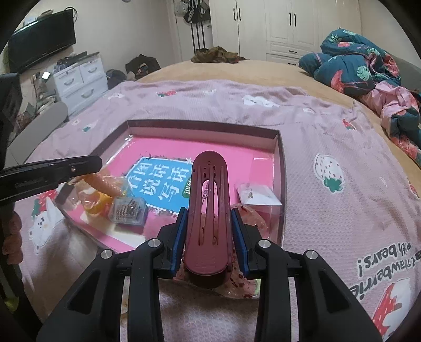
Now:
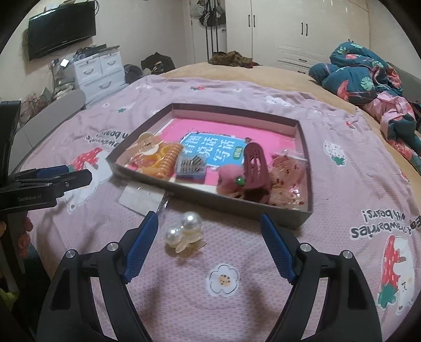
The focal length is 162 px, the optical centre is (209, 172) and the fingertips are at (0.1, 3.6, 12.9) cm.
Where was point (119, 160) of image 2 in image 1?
[69, 200]
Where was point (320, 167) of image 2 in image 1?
[306, 200]
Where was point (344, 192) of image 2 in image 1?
[336, 237]
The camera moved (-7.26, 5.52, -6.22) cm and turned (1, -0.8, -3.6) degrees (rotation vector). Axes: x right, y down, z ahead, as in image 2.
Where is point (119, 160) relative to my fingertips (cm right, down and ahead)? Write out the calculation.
In image 1: (69, 200)
Lens distortion: too large to triangulate
Depth by eye ≈ 25.8 cm
Right of the camera ≈ -16.0 cm
Down from the camera ≈ -2.1 cm
Offset = (right, down, depth) − fingertips = (-16.0, -2.1, 25.8) − (0.1, 3.6, 12.9) = (-16.1, -5.7, 12.9) cm
Is that point where the fingertips would close? no
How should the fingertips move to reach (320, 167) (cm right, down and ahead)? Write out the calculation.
In image 1: (306, 200)
Lens distortion: too large to triangulate
Depth by eye ≈ 23.7 cm
Right of the camera ≈ 19.7 cm
Down from the camera ≈ -0.9 cm
Offset = (right, down, depth) − fingertips = (19.7, -0.9, 23.7) − (0.1, 3.6, 12.9) = (19.6, -4.5, 10.8) cm
Is that point where the fingertips would close? no
